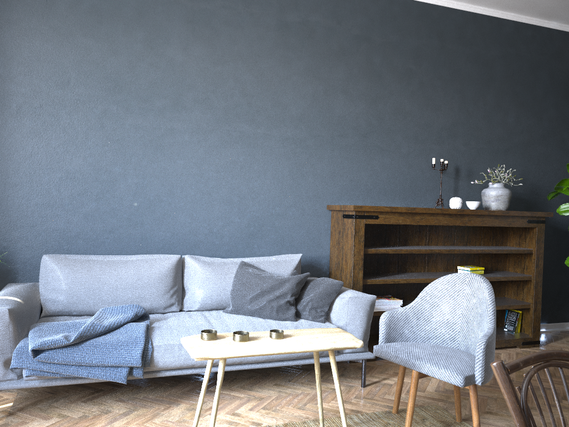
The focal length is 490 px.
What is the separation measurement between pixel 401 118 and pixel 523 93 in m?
1.37

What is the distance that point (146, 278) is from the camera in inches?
125

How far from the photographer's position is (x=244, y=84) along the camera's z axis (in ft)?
12.3

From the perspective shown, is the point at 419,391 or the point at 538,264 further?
the point at 538,264

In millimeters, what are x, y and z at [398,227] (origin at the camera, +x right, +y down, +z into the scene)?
(971, 54, 4190)

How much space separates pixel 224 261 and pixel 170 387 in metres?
0.89

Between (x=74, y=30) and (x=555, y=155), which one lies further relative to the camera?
(x=555, y=155)

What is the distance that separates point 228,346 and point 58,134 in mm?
2111

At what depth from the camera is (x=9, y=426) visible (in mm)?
2460

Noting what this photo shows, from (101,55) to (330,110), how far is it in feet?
5.75

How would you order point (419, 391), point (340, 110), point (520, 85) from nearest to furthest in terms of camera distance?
point (419, 391), point (340, 110), point (520, 85)

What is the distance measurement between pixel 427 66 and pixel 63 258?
3.28 metres

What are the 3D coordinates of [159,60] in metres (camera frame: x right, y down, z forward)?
(-0.89, -1.15, 3.52)

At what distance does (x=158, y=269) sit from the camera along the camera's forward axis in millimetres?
3218

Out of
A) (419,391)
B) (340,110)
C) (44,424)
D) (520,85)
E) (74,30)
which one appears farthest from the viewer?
(520,85)

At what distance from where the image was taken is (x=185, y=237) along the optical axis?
11.9ft

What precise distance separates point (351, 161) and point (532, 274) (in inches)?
73.1

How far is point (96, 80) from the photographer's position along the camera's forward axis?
338 centimetres

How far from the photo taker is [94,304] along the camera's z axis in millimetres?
3050

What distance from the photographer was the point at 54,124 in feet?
10.8

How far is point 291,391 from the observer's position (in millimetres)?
3054

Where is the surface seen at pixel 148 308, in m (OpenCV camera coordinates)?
(-0.88, 0.56, 3.18)

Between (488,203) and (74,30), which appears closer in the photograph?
(74,30)
